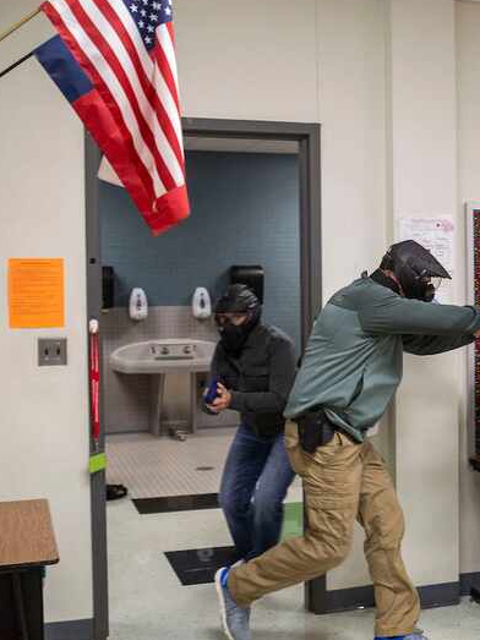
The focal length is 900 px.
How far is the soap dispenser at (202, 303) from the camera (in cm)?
853.5
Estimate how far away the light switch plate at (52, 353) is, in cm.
373.6
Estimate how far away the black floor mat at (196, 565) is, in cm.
482.4
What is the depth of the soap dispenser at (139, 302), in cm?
828.9
